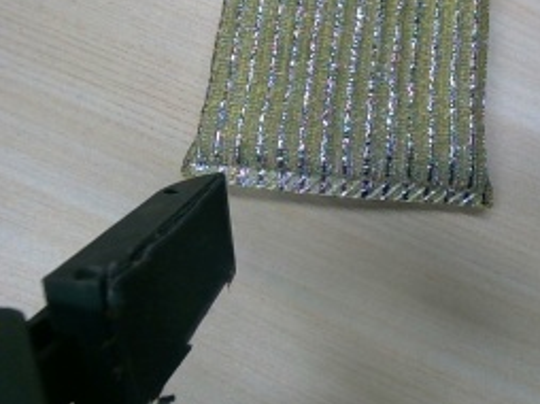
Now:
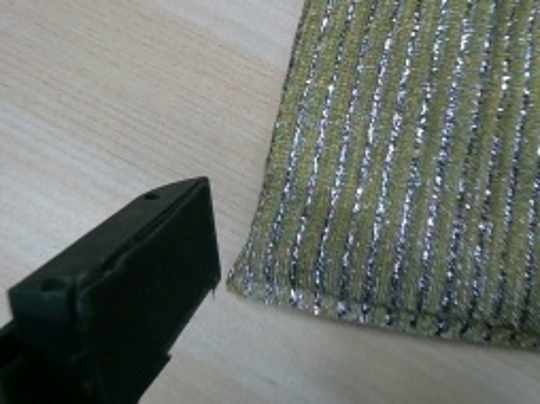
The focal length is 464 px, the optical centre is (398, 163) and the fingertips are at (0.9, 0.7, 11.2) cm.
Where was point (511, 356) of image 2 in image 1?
[424, 215]
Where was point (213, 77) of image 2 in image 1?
[162, 8]
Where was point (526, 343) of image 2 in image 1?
[437, 199]
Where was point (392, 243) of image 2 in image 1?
[317, 116]
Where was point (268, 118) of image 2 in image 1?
[211, 36]
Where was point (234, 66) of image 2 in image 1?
out of view
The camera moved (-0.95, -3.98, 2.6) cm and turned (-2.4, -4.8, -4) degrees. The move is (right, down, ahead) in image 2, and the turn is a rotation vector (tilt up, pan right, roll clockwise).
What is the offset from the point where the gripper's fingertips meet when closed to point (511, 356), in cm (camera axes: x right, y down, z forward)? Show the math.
Same point in image 1: (424, 215)
Lens distortion: small
Corrected for the turn = (424, 215) rotated by (2.4, 4.8, 4) degrees = (460, 199)
Parallax in y = 199 − 356 = -157 px
Pixels from centre = 199 − 163 = 36 px
Depth = (focal length × move down − pixels from centre × move ahead) ÷ parallax = (464 × (-3.98) − 36 × 2.6) ÷ (-157) = (-1846.72 − 93.6) ÷ (-157) = -1940.32 ÷ (-157) = 12.4 cm
Right of the camera = (x − centre x) × depth ÷ focal length = (511 − 398) × 12.4 ÷ 464 = 3.0 cm
Down from the camera = (y − centre y) × depth ÷ focal length = (356 − 163) × 12.4 ÷ 464 = 5.2 cm
Offset = (right, down, depth) − fingertips = (3.0, 5.2, 12.4) − (0.9, 0.7, 11.2) = (2.1, 4.5, 1.2) cm
Would the fingertips close on that exact spot? no
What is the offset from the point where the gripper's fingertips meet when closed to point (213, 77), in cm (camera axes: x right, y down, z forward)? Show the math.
Same point in image 1: (162, 8)
Lens distortion: small
Corrected for the turn = (162, 8) rotated by (2.4, 4.8, 4) degrees = (217, -22)
Parallax in y = -22 − 77 = -99 px
Pixels from centre = -22 − 163 = -185 px
Depth = (focal length × move down − pixels from centre × move ahead) ÷ parallax = (464 × (-3.98) − (-185) × 2.6) ÷ (-99) = (-1846.72 − (-481)) ÷ (-99) = -1365.72 ÷ (-99) = 13.8 cm
Right of the camera = (x − centre x) × depth ÷ focal length = (213 − 398) × 13.8 ÷ 464 = -5.5 cm
Down from the camera = (y − centre y) × depth ÷ focal length = (77 − 163) × 13.8 ÷ 464 = -2.6 cm
Offset = (right, down, depth) − fingertips = (-5.5, -2.6, 13.8) − (0.9, 0.7, 11.2) = (-6.4, -3.3, 2.6) cm
Would the fingertips close on that exact spot? no
